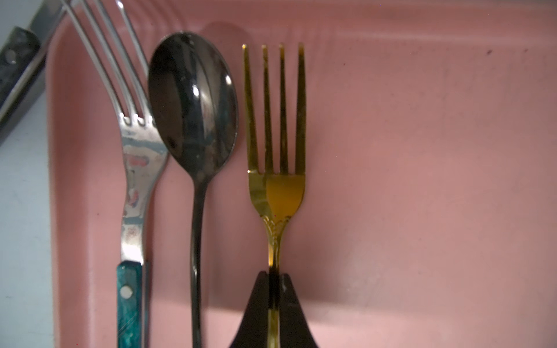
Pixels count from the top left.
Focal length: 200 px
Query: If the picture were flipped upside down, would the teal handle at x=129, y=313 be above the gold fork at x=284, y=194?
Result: yes
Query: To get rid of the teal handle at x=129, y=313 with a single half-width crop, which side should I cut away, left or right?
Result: left
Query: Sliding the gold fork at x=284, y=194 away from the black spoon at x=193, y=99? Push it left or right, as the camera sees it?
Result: right
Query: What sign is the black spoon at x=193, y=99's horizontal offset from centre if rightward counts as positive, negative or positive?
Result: negative
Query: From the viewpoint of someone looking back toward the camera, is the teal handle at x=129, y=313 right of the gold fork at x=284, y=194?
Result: yes
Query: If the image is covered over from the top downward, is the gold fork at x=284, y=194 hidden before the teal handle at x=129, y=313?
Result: yes
